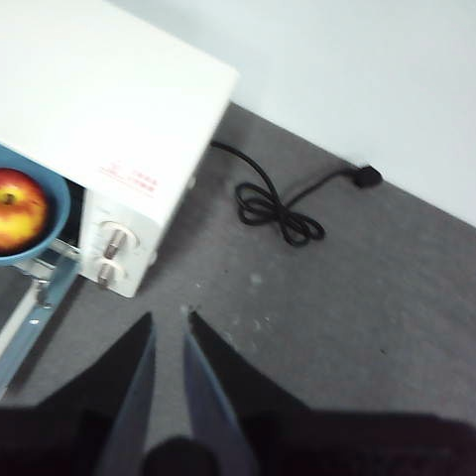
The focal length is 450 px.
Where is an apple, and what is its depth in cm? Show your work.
Location: (3, 202)
Edge pixels: (4, 169), (4, 252)
Span in the image = 252 − 169 = 83 px
Real span ≈ 7.4 cm
Distance = focal length × real span ÷ span in the image = 450 × 7.4 ÷ 83 = 40.1 cm
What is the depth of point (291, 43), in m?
0.601
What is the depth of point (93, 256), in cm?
43.8
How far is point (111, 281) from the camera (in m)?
0.459
